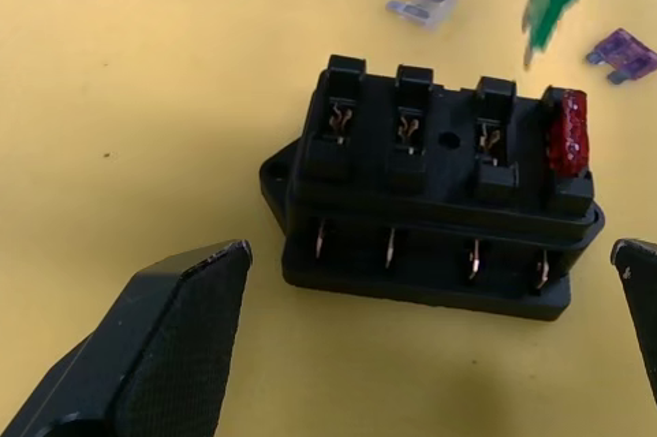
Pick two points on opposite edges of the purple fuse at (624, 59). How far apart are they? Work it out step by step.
Actual size ≈ 1.8 cm
Edge pixels: (603, 41), (644, 75)
Size in the image = sqrt((644 - 603)^2 + (75 - 41)^2) = 53 px
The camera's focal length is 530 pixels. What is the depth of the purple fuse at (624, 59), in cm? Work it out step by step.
Depth = focal length * actual size / size in the image = 530 * 1.8 / 53 = 18.0 cm
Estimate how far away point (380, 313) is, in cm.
12.3
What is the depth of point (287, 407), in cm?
10.6
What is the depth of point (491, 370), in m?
0.12
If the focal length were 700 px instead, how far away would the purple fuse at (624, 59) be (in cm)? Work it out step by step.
Depth = focal length * actual size / size in the image = 700 * 1.8 / 53 = 23.8 cm
